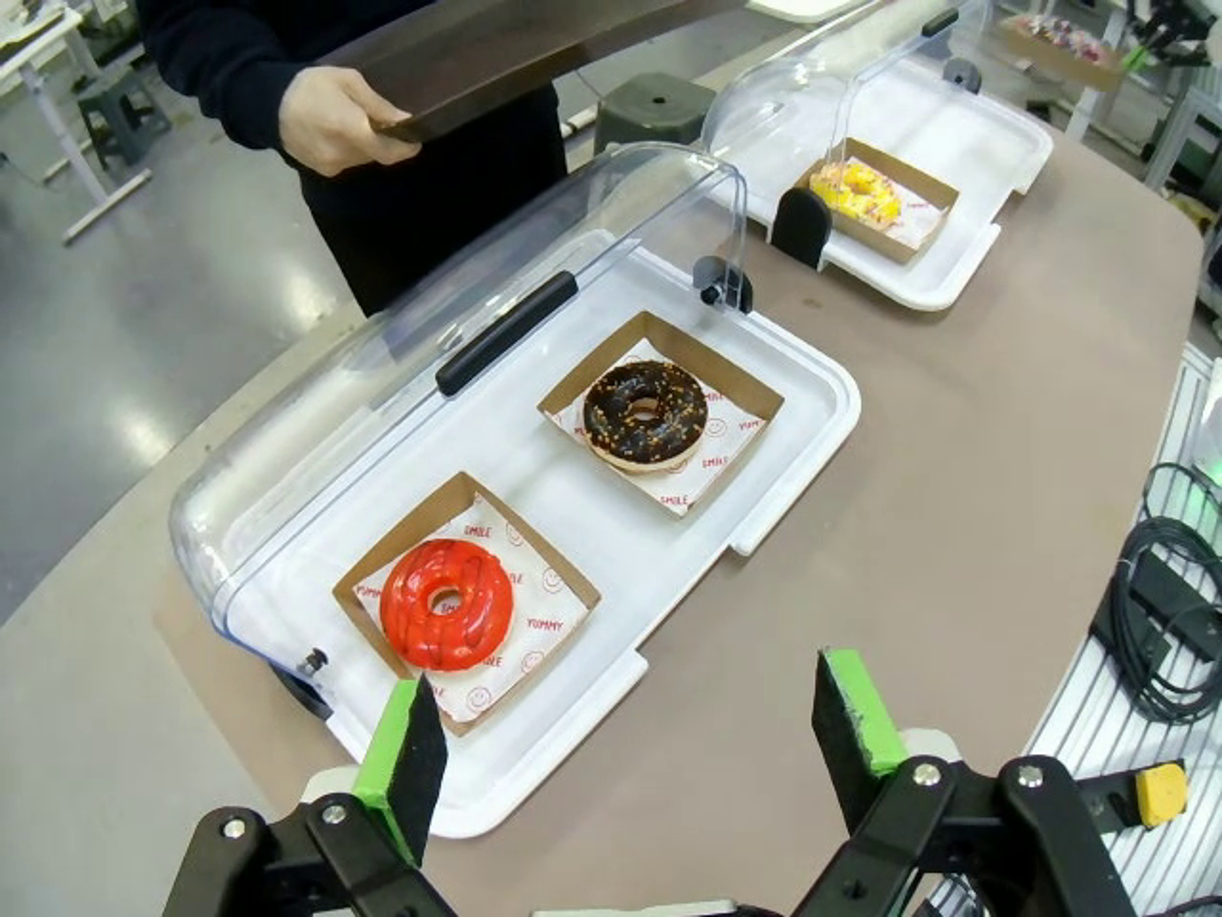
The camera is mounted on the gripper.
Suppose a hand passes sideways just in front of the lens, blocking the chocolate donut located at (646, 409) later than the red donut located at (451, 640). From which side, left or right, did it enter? Left
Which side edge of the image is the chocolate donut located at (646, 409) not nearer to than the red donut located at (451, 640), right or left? Left
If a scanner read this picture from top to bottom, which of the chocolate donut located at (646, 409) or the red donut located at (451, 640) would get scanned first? The chocolate donut
